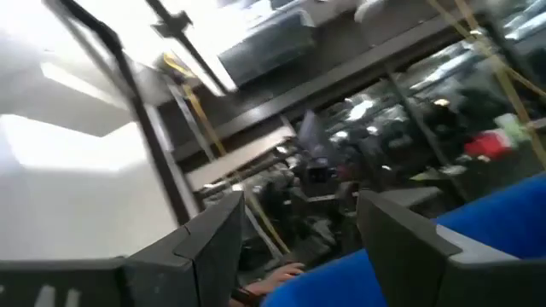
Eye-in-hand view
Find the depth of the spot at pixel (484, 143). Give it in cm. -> 233.8 cm.
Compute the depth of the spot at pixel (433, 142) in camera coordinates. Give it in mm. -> 3942 mm.
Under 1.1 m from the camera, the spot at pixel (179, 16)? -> No.
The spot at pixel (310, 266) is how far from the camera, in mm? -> 1069 mm.
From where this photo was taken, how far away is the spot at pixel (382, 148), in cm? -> 406.3 cm.
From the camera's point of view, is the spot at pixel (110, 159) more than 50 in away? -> Yes.
